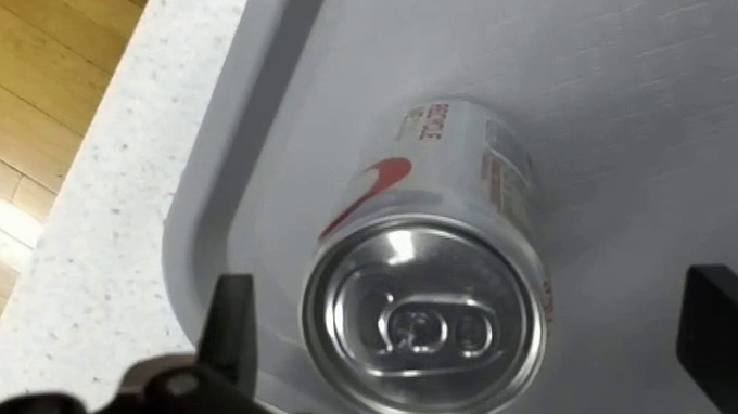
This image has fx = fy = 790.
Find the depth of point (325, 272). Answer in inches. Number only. 6.9
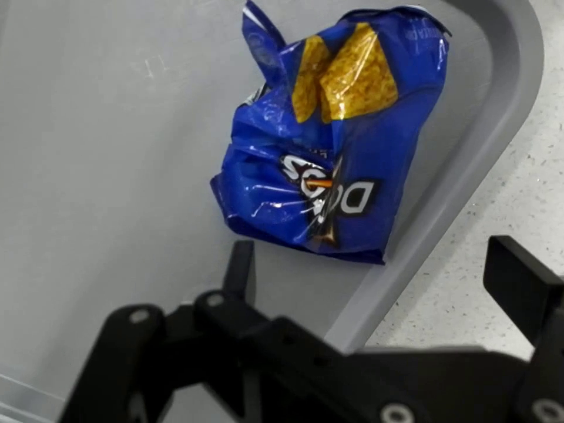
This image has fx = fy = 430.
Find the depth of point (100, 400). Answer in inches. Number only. 3.1
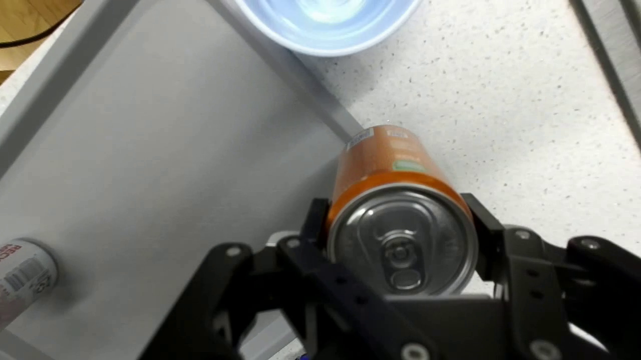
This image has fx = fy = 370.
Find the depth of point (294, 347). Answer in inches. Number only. 14.7
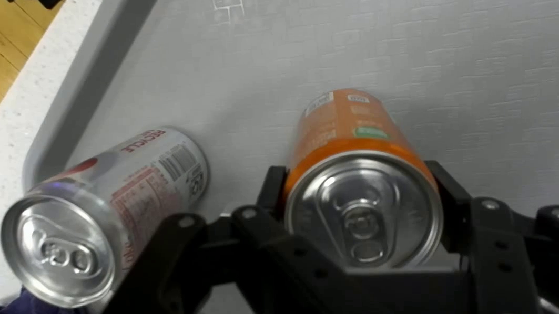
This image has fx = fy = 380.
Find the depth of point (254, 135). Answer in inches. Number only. 9.6
